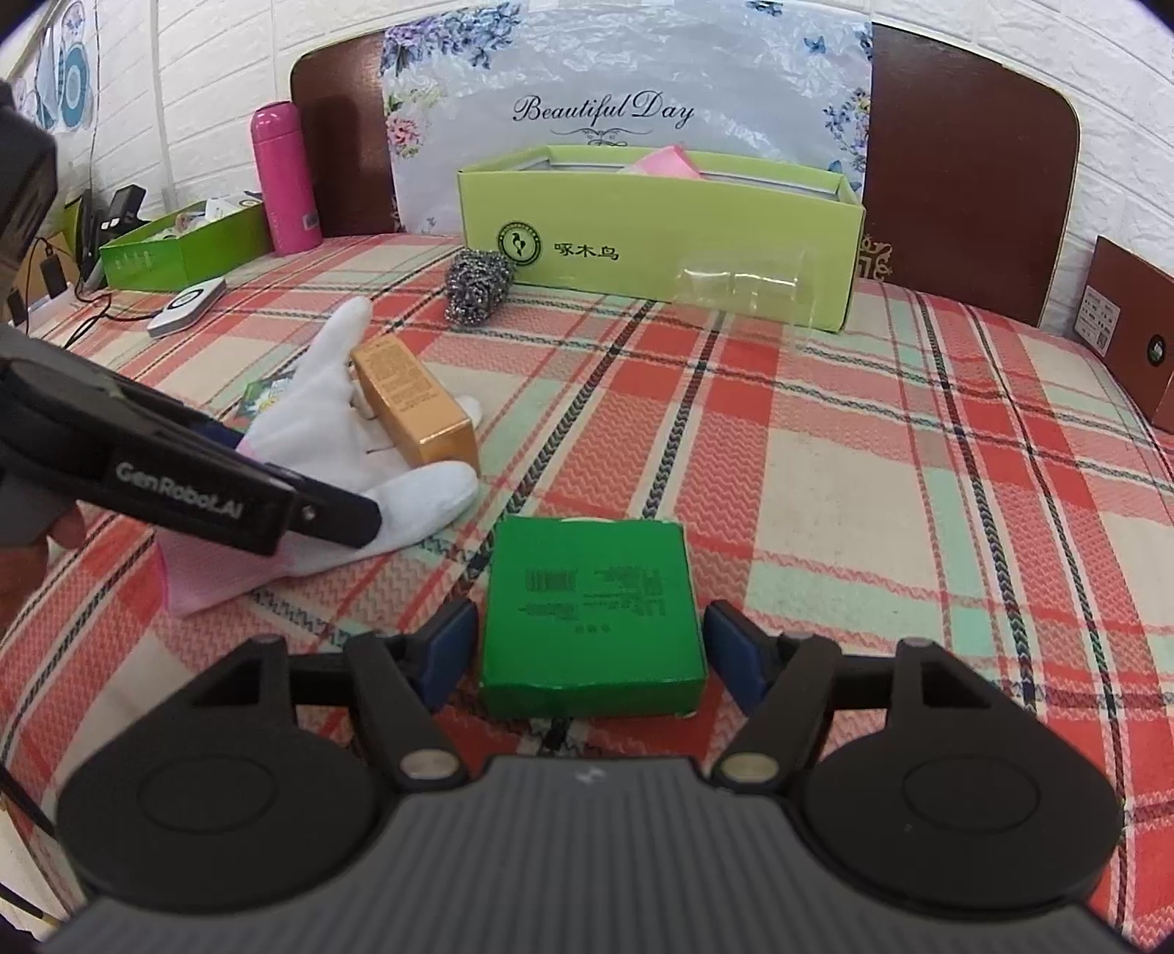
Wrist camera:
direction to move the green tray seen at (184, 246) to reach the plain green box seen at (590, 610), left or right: right
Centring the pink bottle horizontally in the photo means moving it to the right.
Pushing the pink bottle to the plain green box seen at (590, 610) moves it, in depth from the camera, closer
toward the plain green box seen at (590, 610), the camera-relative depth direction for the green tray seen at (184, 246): closer
